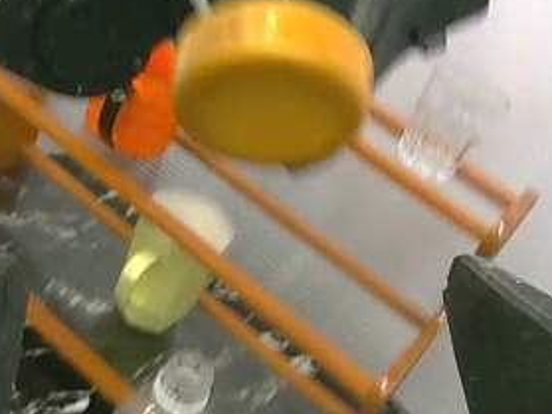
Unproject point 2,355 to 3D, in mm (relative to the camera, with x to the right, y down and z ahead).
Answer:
(-47, 26, 134)

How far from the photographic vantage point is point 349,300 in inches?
26.67

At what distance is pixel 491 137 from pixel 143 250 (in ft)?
1.120

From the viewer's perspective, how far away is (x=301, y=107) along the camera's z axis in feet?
0.477

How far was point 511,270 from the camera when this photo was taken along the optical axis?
0.740 metres

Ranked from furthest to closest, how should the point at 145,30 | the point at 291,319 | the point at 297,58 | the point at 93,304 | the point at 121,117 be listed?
the point at 93,304
the point at 121,117
the point at 291,319
the point at 145,30
the point at 297,58

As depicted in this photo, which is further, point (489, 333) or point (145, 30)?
point (145, 30)

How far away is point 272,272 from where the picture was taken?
0.681m

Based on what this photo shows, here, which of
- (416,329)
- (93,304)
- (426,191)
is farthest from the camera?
(93,304)

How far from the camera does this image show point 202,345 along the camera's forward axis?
2.521 ft

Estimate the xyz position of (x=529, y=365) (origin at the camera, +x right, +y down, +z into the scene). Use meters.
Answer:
(0.035, 0.022, 0.110)

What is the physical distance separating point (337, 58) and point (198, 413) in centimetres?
33.1

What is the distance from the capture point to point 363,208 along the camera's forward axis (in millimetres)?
854

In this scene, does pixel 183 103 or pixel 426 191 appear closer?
pixel 183 103

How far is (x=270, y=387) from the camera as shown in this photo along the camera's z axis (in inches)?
30.11

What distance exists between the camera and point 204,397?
17.21 inches

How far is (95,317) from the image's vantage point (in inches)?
28.90

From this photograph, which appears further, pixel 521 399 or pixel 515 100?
pixel 515 100

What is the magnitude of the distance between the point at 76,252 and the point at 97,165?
0.566 feet

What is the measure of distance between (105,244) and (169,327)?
0.126 m

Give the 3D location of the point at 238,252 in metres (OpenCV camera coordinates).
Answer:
(-0.034, 0.040, 0.688)

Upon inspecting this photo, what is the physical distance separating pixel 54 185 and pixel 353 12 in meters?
0.733

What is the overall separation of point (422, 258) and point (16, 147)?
1.494 feet
